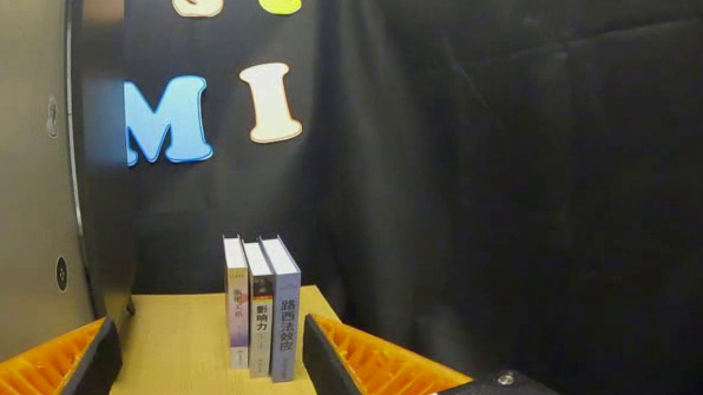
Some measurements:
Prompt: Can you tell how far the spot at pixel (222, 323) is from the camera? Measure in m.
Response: 0.701 meters.

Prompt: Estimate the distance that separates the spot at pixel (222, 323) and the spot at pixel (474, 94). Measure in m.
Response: 0.744 meters.

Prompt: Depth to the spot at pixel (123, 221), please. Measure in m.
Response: 0.541 meters.

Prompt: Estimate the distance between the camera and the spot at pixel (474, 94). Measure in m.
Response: 0.766 meters.

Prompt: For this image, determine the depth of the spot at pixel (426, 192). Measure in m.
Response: 0.927 meters.

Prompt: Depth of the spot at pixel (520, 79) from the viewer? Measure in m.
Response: 0.649 meters.

